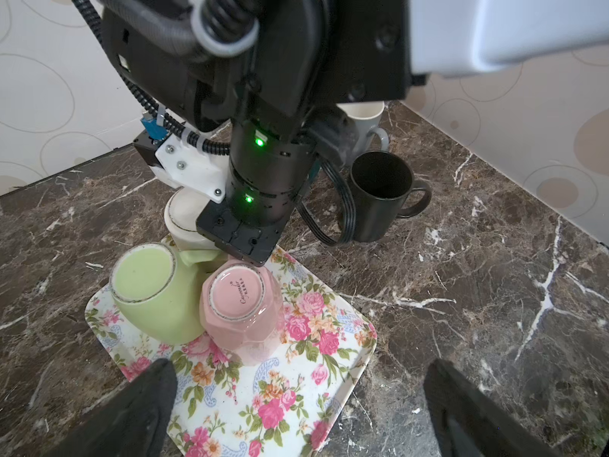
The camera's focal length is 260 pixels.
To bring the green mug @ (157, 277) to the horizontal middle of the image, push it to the right.
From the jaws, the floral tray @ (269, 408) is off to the left as seen in the photo.
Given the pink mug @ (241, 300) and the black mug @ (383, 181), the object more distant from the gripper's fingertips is the black mug.
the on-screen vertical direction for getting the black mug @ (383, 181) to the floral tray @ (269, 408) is down
